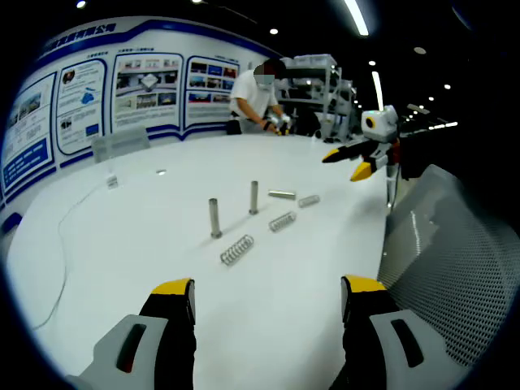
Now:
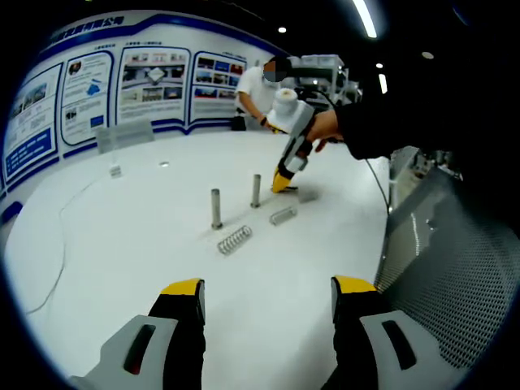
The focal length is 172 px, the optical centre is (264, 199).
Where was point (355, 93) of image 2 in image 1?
[349, 91]
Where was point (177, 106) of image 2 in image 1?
[172, 111]
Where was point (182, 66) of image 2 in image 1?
[175, 71]
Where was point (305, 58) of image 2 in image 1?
[298, 59]
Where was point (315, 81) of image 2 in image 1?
[309, 81]
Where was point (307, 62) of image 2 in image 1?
[300, 63]
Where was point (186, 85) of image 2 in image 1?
[180, 91]
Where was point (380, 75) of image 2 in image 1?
[373, 73]
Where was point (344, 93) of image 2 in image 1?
[338, 92]
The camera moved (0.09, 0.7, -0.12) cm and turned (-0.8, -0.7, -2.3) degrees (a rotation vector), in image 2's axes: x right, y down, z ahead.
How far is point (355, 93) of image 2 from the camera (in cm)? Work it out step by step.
Match in image 1: (349, 91)
Lens distortion: too large to triangulate
Estimated depth ≈ 255.0 cm
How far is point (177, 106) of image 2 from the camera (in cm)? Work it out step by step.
Match in image 1: (172, 111)
Lens distortion: too large to triangulate
Estimated depth ≈ 182.0 cm
